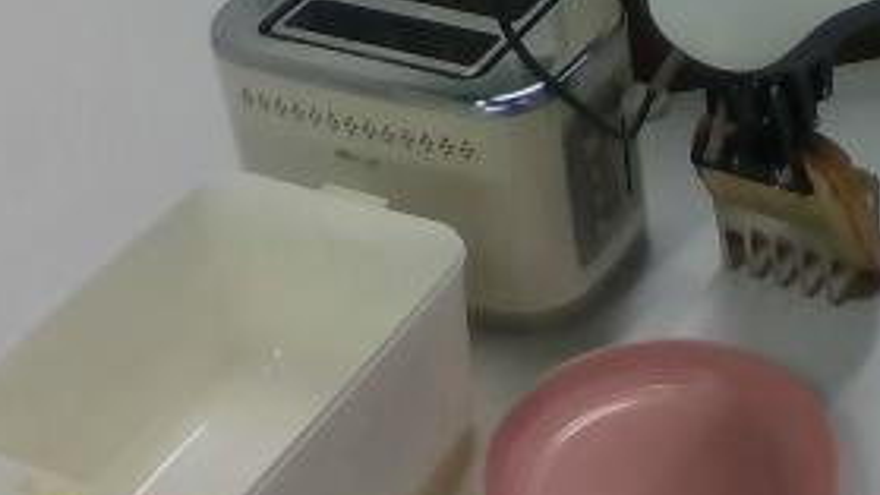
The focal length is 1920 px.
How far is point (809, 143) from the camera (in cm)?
113.0
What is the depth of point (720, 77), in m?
1.03
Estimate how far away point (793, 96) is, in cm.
110.0
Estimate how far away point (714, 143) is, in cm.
105.5
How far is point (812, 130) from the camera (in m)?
1.12
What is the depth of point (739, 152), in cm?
105.3
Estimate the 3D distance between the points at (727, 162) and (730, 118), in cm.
2.5
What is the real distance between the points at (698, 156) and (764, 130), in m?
0.05
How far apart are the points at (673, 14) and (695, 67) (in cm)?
20.3
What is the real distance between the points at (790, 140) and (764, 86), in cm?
5.1
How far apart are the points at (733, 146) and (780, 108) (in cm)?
3.5
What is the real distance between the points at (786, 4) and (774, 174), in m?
0.29
